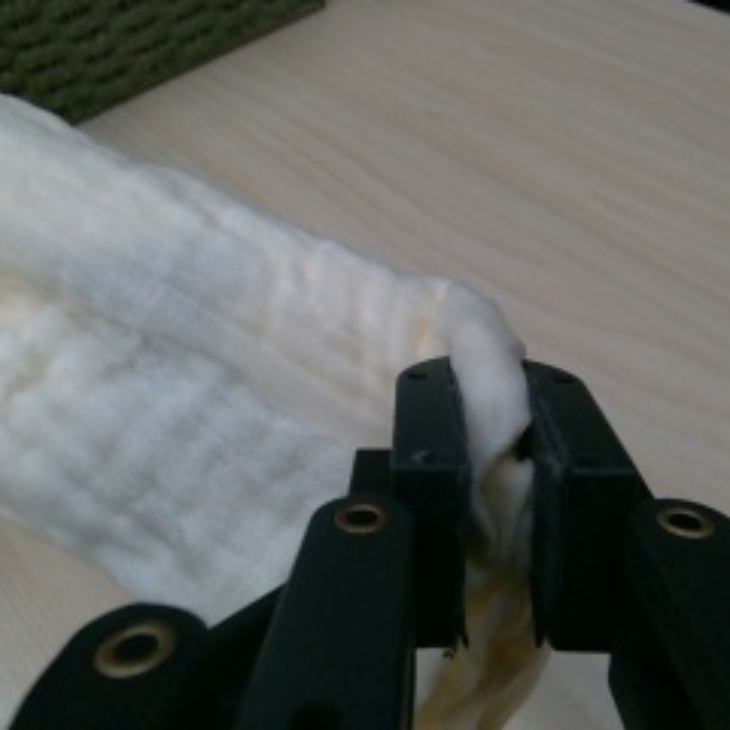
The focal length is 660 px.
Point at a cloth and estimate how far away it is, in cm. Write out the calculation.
Pixel: (83, 399)
Opposite edges: (39, 526), (185, 178)
Size in pixels = √((185 - 39)² + (526 - 178)²) = 377 px
Actual size ≈ 5.5 cm
Distance = focal length × actual size / size in pixels = 660 × 5.5 / 377 = 9.6 cm
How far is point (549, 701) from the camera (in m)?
0.18
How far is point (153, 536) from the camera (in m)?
0.09
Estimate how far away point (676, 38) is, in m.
0.37
